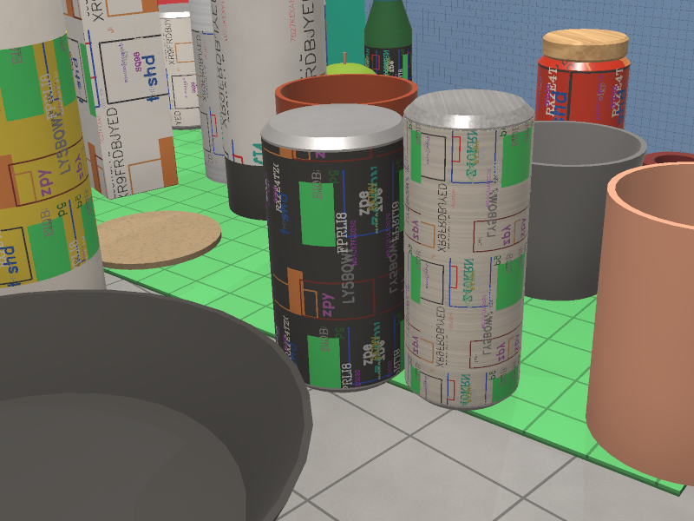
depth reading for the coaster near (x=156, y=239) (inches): 22.7
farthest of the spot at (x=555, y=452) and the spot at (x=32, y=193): spot at (x=32, y=193)
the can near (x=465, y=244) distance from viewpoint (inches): 13.9
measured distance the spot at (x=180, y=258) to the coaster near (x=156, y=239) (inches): 1.5
